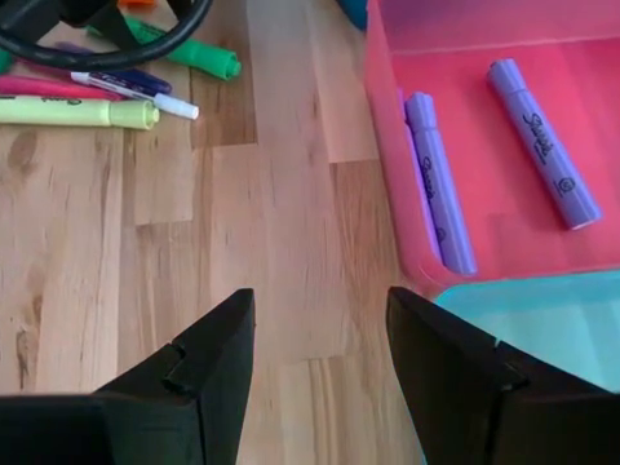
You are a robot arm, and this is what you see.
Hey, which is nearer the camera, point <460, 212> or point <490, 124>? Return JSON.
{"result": "point <460, 212>"}

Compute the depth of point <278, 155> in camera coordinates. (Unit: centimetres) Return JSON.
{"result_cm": 27.0}

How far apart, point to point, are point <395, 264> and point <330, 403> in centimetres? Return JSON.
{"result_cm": 8.7}

